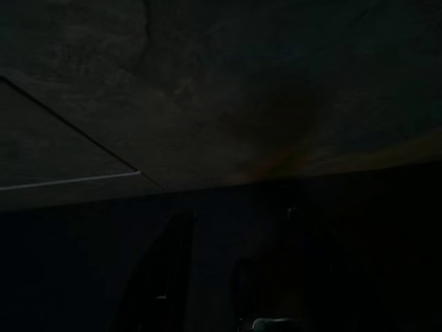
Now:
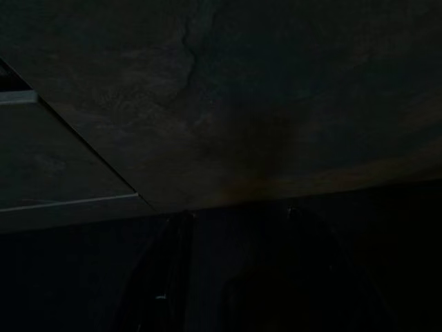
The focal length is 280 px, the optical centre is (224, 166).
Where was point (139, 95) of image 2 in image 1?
[95, 57]
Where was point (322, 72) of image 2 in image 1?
[320, 21]
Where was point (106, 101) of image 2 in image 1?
[58, 65]
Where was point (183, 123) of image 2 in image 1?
[161, 92]
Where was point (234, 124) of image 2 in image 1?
[222, 93]
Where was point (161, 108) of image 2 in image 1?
[129, 74]
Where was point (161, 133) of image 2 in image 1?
[139, 104]
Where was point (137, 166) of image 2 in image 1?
[128, 141]
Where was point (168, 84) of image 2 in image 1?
[125, 42]
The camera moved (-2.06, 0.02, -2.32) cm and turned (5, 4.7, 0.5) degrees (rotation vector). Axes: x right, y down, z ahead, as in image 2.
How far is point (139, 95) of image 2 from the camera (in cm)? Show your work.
Match in image 1: (95, 57)
Lens distortion: small
Corrected for the turn = (95, 57) rotated by (-5, -4.7, -0.5) degrees = (70, 82)
Shift in x = 70 - 139 = -69 px
Pixels from centre = 70 - 224 = -154 px
Depth = (focal length · move right - pixels from centre · move ahead) / shift = (280 · (-2.06) - (-154) · (-2.32)) / (-69) = (-576.8 - 357.28) / (-69) = -934.08 / (-69) = 13.5 cm
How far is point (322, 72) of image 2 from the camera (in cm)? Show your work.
Match in image 1: (320, 21)
Lens distortion: small
Corrected for the turn = (320, 21) rotated by (-5, -4.7, -0.5) degrees = (291, 53)
Shift in x = 291 - 322 = -31 px
Pixels from centre = 291 - 224 = 67 px
Depth = (focal length · move right - pixels from centre · move ahead) / shift = (280 · (-2.06) - 67 · (-2.32)) / (-31) = (-576.8 - (-155.44)) / (-31) = -421.36 / (-31) = 13.6 cm
